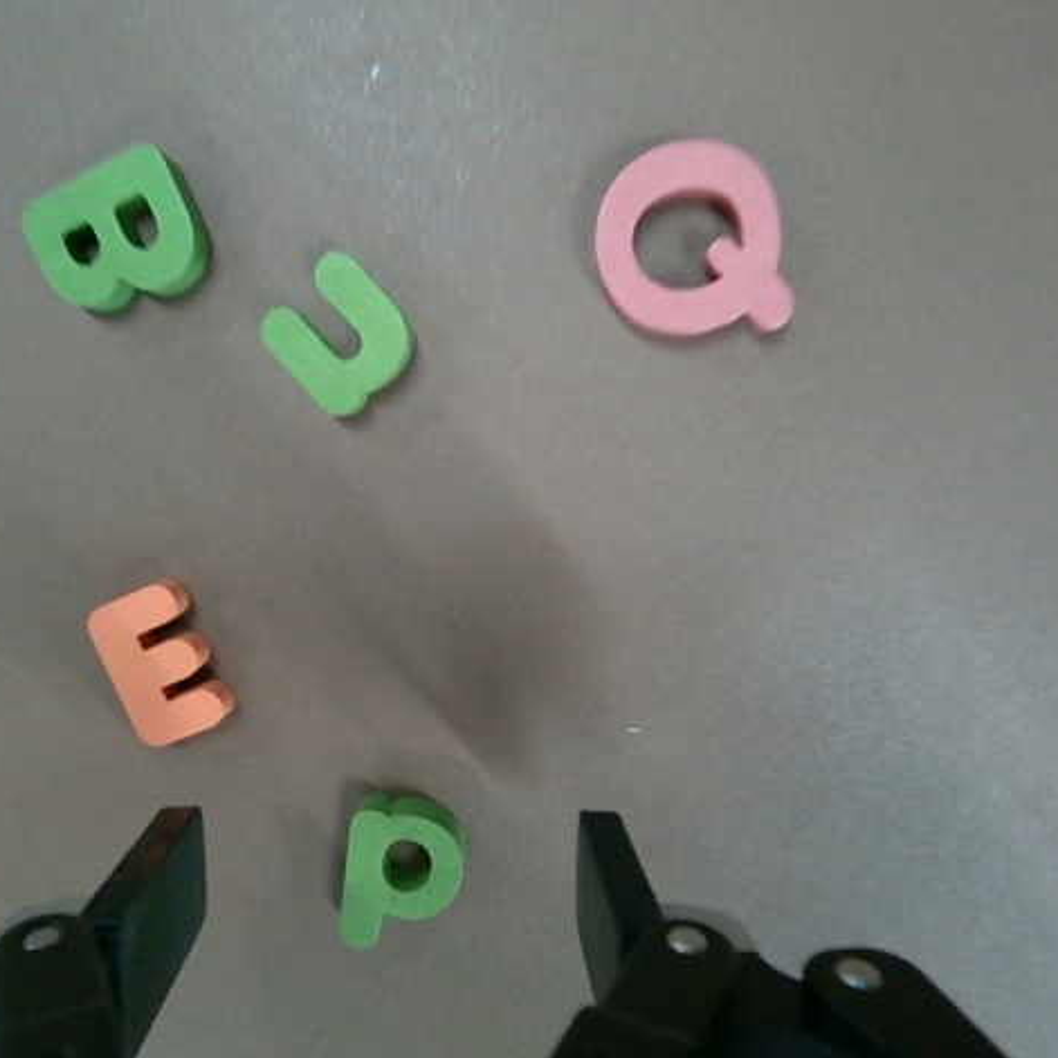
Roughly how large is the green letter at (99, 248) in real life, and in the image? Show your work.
Real size ~ 3.3 cm
Edges: (45, 276), (194, 201)
Size in pixels = sqrt((194 - 45)**2 + (276 - 201)**2) = 167 px
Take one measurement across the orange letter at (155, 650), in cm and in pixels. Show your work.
Real size ~ 3.2 cm
Edges: (131, 593), (192, 735)
Size in pixels = sqrt((192 - 131)**2 + (735 - 593)**2) = 155 px
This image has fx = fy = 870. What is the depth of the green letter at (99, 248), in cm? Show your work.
Distance = focal length * real size / size in pixels = 870 * 3.3 / 167 = 17.2 cm
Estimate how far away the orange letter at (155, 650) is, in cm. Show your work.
Distance = focal length * real size / size in pixels = 870 * 3.2 / 155 = 18.0 cm
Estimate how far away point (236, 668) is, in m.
0.18
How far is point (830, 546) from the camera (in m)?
0.17
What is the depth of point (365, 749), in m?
0.18
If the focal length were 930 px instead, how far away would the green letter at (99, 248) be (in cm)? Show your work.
Distance = focal length * real size / size in pixels = 930 * 3.3 / 167 = 18.4 cm
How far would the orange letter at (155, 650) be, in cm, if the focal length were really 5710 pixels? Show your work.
Distance = focal length * real size / size in pixels = 5710 * 3.2 / 155 = 117.9 cm
